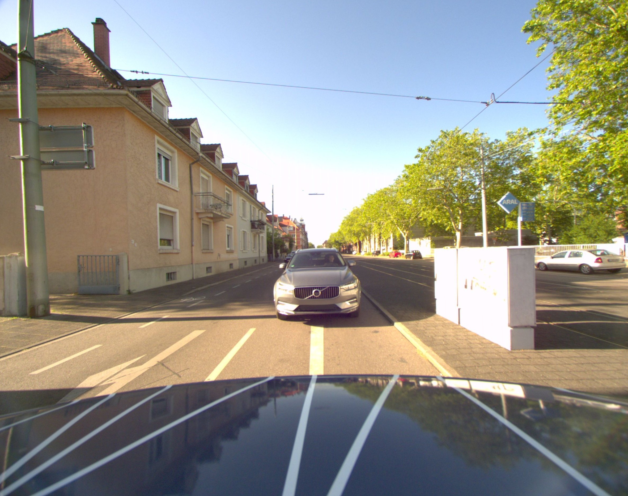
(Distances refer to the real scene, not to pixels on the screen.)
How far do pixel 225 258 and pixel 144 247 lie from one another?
8974 millimetres

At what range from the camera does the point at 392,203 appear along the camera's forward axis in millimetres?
41627

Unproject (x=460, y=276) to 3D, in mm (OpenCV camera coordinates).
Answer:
(2576, 501, 4214)

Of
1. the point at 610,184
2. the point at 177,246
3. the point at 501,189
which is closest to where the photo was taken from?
the point at 177,246

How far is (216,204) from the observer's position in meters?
17.6

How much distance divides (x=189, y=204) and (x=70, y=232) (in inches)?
215

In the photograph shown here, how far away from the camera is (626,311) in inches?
213

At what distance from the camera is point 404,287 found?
974 cm

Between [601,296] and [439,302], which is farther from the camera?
[601,296]

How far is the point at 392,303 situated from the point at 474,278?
329 cm

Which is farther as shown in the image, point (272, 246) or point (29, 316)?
point (272, 246)

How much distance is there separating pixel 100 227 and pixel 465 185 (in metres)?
36.3

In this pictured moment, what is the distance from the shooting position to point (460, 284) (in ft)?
13.8

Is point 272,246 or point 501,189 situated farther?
point 272,246

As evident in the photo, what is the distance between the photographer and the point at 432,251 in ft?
134

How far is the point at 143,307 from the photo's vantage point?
7.89 m

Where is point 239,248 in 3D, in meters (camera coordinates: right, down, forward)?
(-6.91, 0.09, 22.43)

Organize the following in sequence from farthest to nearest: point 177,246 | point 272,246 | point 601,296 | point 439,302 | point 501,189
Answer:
point 272,246, point 501,189, point 177,246, point 601,296, point 439,302

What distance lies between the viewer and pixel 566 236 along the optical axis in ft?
80.8

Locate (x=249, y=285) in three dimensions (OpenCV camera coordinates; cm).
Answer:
(-342, 200, 1279)

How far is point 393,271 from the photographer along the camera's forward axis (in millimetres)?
16495

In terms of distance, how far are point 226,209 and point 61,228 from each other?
8.80 meters

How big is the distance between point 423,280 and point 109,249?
13428 millimetres
